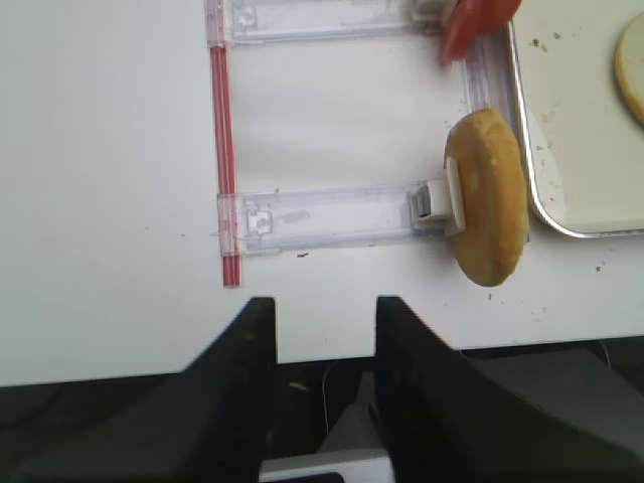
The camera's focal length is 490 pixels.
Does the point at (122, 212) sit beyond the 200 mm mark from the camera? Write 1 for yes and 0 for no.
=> 1
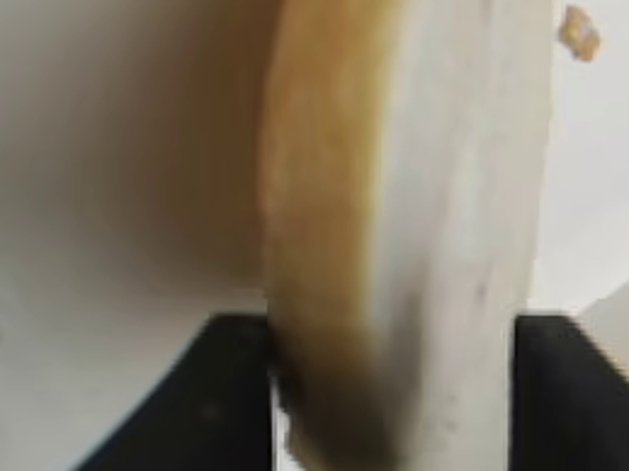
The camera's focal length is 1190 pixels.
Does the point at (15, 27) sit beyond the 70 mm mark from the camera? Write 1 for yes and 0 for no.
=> 1
